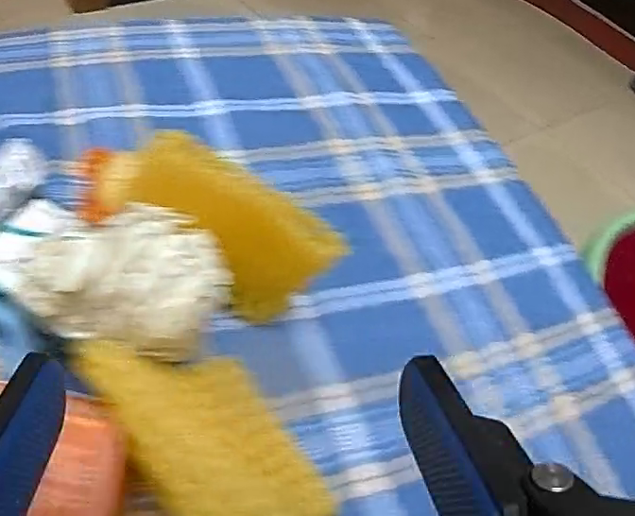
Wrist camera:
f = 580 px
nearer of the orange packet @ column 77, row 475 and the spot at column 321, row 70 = the orange packet @ column 77, row 475
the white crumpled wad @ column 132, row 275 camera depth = 6.7 inches
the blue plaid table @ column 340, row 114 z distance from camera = 14.4 inches
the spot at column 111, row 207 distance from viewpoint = 8.9 inches
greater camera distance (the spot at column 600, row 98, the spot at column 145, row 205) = the spot at column 600, row 98
